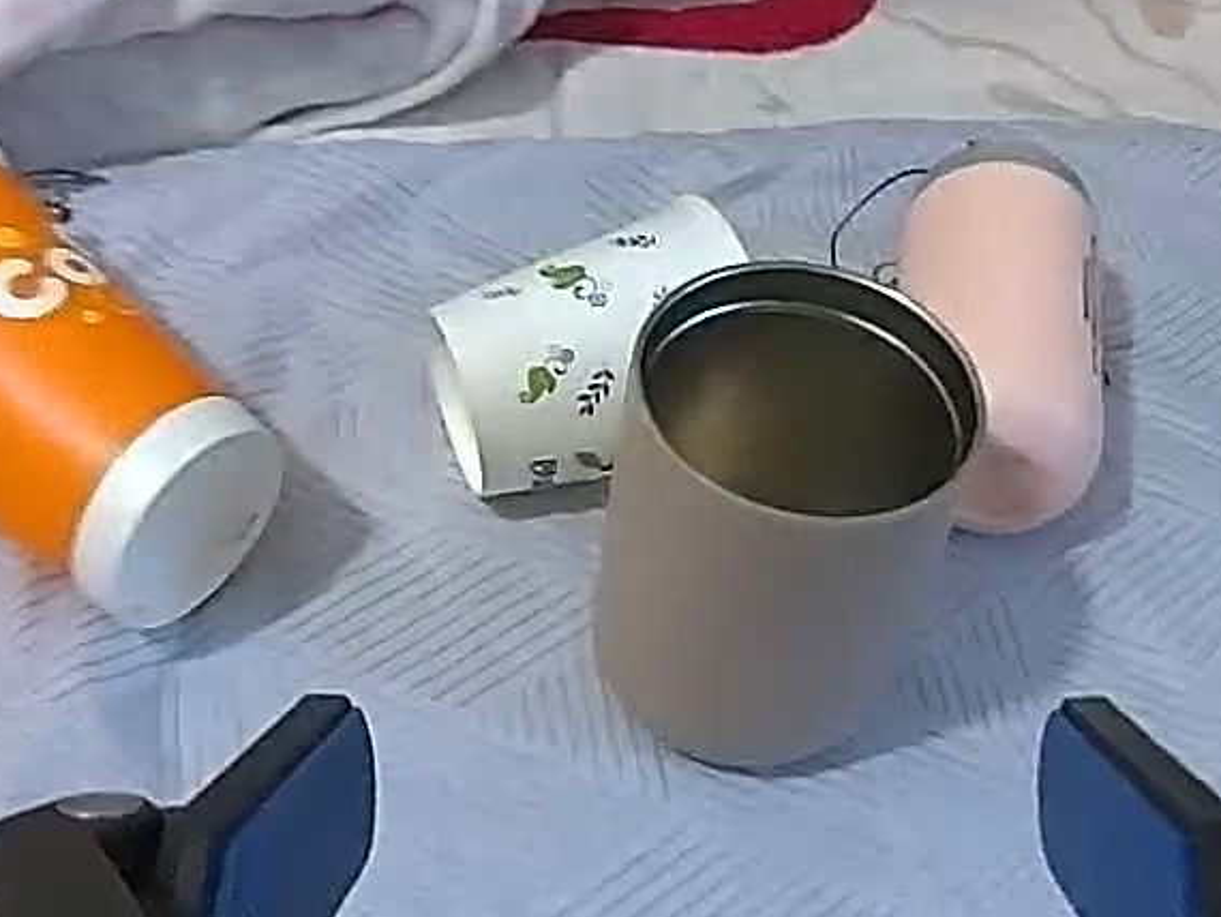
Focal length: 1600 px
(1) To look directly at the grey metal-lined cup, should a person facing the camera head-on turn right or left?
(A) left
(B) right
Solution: (A) left
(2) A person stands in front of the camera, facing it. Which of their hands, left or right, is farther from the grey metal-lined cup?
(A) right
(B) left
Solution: (A) right
